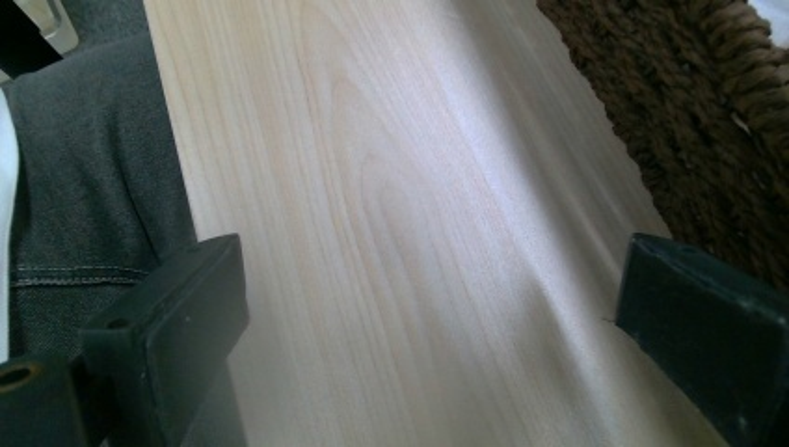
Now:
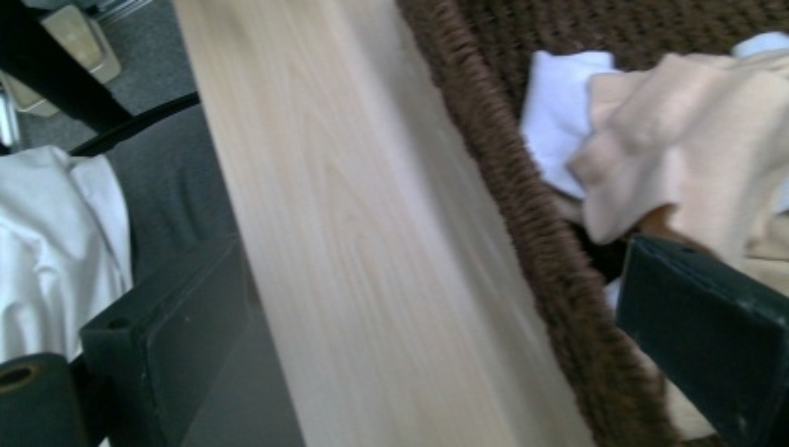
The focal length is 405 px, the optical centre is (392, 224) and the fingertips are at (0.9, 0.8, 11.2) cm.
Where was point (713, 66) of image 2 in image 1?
out of view
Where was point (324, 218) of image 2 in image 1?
[325, 156]
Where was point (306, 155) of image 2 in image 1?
[300, 60]
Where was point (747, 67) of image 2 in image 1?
out of view
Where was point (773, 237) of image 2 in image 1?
out of view
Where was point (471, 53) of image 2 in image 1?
out of view
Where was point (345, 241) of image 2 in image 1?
[358, 192]
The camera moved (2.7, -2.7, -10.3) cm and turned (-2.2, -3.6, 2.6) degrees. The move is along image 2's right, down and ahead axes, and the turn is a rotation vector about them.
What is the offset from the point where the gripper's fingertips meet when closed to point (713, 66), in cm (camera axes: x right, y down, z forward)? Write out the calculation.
Same point in image 1: out of view, so can't triangulate
Estimated depth ≈ 19.1 cm
Right of the camera ≈ 15.3 cm
Down from the camera ≈ -7.5 cm
From the fingertips = (right, down, depth) - fingertips = (15.3, -7.5, 19.1) - (0.9, 0.8, 11.2) = (14.4, -8.3, 7.9) cm
Between the fingers? no
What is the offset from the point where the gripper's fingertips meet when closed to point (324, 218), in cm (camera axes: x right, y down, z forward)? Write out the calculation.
Same point in image 1: (325, 156)
Lens distortion: small
Without the rotation = (325, 156) rotated by (2.2, 3.6, -2.6) degrees = (347, 143)
Shift in y = 143 - 218 = -75 px
Pixels from centre = 143 - 224 = -81 px
Depth = (focal length * move down - pixels from centre * move ahead) / shift = (405 * (-2.7) - (-81) * (-10.3)) / (-75) = (-1093.5 - 834.3) / (-75) = -1927.8 / (-75) = 25.7 cm
Right of the camera = (x - centre x) * depth / focal length = (324 - 392) * 25.7 / 405 = -4.3 cm
Down from the camera = (y - centre y) * depth / focal length = (218 - 224) * 25.7 / 405 = -0.4 cm
From the fingertips = (right, down, depth) - fingertips = (-4.3, -0.4, 25.7) - (0.9, 0.8, 11.2) = (-5.2, -1.2, 14.5) cm
Between the fingers? no
